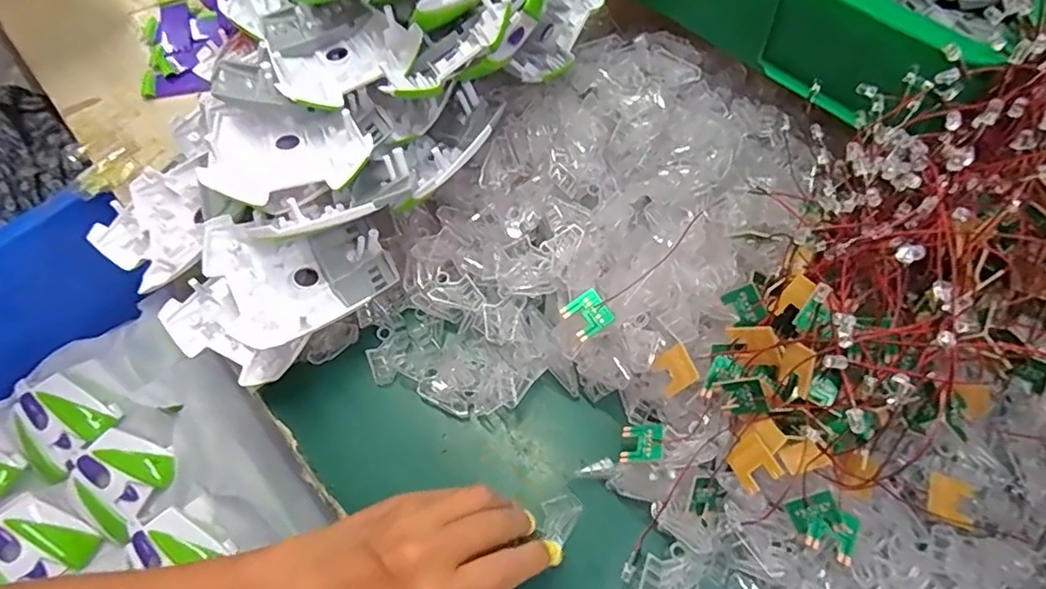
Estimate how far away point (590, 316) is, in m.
0.340
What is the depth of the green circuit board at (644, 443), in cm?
33.6
